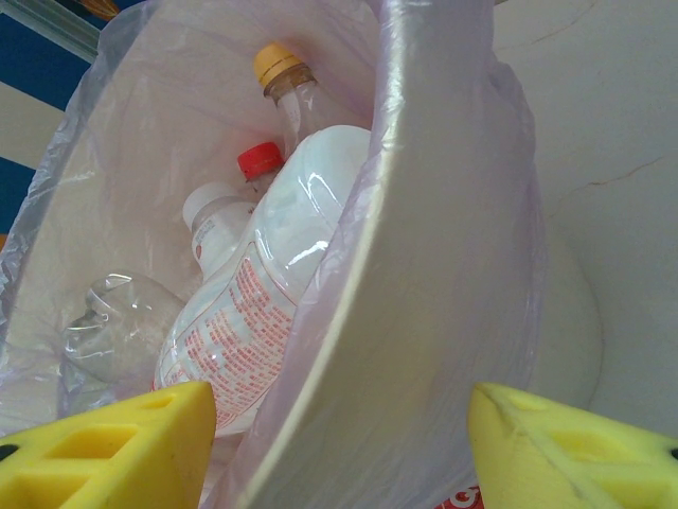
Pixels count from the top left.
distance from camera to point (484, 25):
97 millimeters
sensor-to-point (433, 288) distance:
88 millimeters
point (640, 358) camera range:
279 millimeters
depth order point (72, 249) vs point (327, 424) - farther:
point (72, 249)
